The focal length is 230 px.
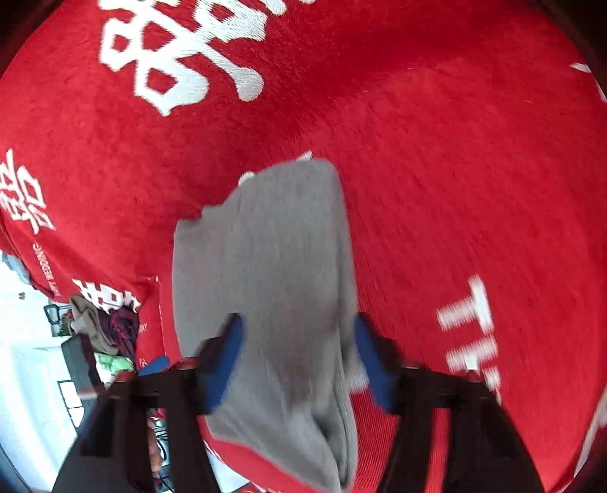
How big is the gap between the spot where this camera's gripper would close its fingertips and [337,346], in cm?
3.1

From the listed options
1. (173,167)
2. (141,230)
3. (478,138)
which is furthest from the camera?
(141,230)

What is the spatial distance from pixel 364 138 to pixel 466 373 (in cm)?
18.8

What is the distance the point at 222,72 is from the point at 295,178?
0.109 m

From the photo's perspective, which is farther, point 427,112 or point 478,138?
point 427,112

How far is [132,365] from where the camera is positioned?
0.819 metres

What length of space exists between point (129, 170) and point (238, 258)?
16.8 centimetres

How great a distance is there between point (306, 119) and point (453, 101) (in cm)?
13.4

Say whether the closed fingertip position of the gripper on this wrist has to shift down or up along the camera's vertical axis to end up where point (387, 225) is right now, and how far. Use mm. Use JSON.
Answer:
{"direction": "up", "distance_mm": 59}

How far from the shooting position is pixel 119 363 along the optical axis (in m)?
0.771

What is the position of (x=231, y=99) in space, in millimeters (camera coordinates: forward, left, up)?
(157, 57, 133)

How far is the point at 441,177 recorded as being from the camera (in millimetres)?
130

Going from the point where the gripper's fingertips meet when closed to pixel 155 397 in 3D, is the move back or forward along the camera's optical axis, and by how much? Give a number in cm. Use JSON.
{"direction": "back", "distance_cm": 7.2}

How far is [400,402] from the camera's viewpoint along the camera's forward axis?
65mm

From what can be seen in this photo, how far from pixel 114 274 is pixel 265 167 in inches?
18.88

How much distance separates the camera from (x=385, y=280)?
15.1 cm

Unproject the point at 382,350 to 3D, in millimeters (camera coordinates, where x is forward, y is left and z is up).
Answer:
(83, -33, -36)

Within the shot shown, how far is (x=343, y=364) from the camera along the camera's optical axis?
13.9 centimetres

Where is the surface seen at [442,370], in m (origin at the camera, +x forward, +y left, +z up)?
(0.115, -0.090, -0.071)

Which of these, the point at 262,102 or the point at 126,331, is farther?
the point at 126,331

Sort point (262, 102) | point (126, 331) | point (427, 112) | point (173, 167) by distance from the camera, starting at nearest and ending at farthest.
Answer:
point (427, 112), point (262, 102), point (173, 167), point (126, 331)

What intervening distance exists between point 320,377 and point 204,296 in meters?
0.147

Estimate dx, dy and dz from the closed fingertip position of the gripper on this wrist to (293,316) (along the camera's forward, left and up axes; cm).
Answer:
(2.5, 0.5, -0.3)

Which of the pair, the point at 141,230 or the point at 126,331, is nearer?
the point at 141,230

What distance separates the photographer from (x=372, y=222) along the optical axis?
16.2 centimetres

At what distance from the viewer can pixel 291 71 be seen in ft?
0.463

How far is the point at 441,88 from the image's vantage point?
0.127m
